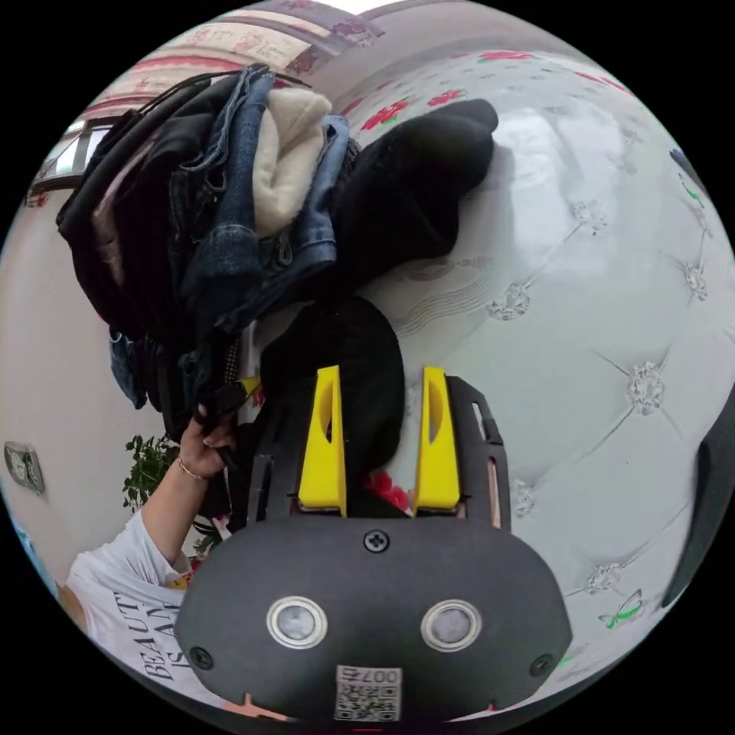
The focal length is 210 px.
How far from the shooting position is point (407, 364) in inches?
9.28

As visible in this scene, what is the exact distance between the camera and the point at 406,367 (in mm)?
236

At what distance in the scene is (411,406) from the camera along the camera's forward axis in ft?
0.757
